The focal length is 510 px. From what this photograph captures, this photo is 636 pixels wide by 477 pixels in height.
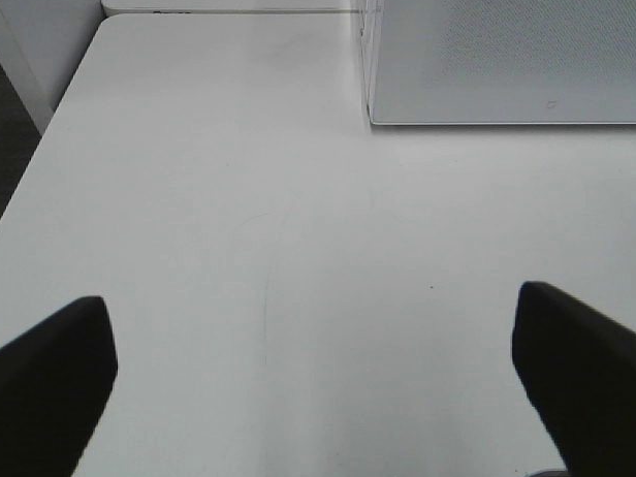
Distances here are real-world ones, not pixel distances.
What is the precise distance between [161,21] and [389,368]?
1.843 ft

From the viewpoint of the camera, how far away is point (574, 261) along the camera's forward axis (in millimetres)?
445

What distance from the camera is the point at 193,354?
393 mm

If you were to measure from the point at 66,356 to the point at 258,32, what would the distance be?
64.1cm

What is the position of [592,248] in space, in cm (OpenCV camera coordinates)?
(24.0, 0.8, 45.3)

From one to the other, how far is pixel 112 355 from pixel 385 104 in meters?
0.434

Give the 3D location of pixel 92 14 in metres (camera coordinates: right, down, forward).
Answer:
(-0.303, -0.301, 0.679)

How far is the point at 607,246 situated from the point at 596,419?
1.364ft

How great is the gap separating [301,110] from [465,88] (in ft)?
0.583

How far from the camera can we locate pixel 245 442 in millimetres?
355

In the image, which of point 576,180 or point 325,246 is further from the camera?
point 576,180

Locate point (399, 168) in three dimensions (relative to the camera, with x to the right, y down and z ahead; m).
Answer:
(0.082, -0.071, 0.513)

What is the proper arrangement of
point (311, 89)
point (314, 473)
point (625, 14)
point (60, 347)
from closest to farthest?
1. point (60, 347)
2. point (314, 473)
3. point (625, 14)
4. point (311, 89)

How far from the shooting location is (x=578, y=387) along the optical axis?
98 millimetres

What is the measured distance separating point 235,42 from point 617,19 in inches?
16.90

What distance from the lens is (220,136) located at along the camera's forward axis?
0.545m

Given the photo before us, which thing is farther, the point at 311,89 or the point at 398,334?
the point at 311,89

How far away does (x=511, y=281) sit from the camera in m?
0.433

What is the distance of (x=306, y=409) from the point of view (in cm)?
36.8

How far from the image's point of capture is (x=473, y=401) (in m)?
0.372

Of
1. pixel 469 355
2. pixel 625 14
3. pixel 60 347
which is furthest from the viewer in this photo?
pixel 625 14

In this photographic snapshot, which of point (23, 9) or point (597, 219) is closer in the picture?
point (597, 219)

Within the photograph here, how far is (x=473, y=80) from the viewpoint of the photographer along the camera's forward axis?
1.614 feet
